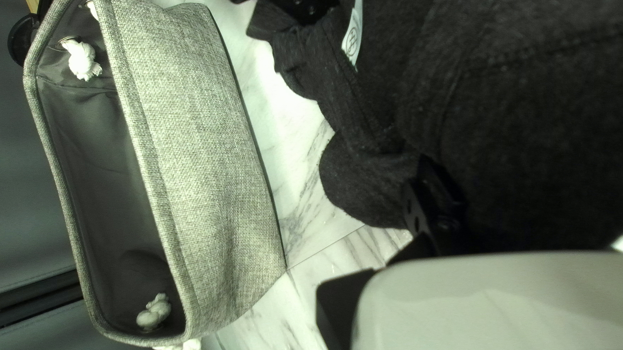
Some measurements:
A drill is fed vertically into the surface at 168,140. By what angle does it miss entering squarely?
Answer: roughly 63 deg
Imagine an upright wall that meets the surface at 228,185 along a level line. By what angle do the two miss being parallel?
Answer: roughly 5 deg
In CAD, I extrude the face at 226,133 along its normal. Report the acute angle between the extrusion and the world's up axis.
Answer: roughly 86 deg
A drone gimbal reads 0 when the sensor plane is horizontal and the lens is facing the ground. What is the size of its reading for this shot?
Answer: roughly 38 deg
